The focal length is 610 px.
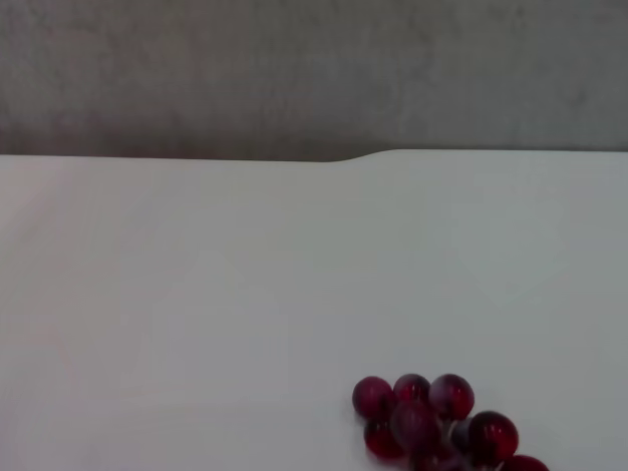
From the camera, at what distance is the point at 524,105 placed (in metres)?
0.459

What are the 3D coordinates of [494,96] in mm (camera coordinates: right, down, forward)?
(136, -105, 460)

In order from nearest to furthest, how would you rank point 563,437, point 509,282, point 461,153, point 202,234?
point 563,437
point 509,282
point 202,234
point 461,153

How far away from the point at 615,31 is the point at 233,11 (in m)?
0.271

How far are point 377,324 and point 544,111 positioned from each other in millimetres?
232

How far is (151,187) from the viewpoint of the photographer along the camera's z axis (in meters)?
0.485

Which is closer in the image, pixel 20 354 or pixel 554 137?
pixel 20 354

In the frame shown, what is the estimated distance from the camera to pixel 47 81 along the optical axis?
20.80 inches

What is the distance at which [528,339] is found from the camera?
323 millimetres

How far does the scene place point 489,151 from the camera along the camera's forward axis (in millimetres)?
487

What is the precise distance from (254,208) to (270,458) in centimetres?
21.4

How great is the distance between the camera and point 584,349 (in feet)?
1.033

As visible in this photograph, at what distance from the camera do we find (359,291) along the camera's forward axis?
1.196 feet

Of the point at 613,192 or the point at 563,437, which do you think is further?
the point at 613,192

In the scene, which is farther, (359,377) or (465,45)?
(465,45)

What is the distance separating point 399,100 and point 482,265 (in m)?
0.164

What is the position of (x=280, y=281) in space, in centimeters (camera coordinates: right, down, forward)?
(-2.1, 2.8, 37.7)

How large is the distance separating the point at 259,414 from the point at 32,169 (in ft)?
1.130

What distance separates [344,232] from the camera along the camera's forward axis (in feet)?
1.360

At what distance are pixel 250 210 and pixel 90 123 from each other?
0.201 m

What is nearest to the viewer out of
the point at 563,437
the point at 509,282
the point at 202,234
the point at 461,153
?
the point at 563,437

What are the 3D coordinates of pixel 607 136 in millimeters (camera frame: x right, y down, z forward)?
(221, -75, 461)

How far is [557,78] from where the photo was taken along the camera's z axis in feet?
1.449
